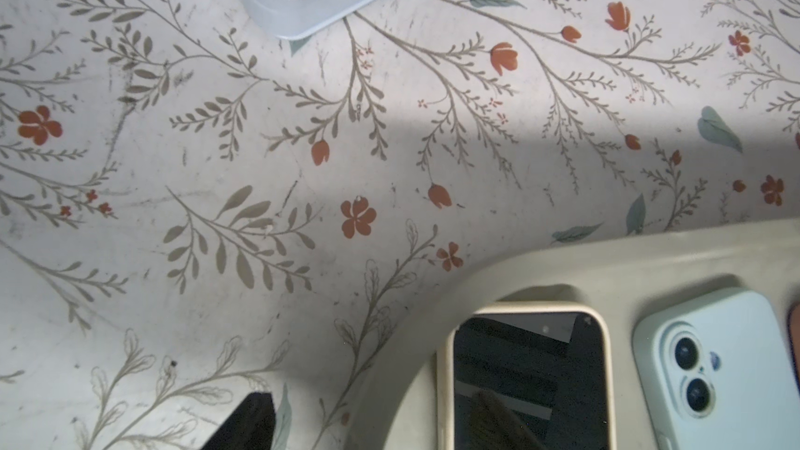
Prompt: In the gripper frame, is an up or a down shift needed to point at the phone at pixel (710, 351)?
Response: down

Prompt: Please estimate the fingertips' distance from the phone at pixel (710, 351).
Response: ~17.0 centimetres

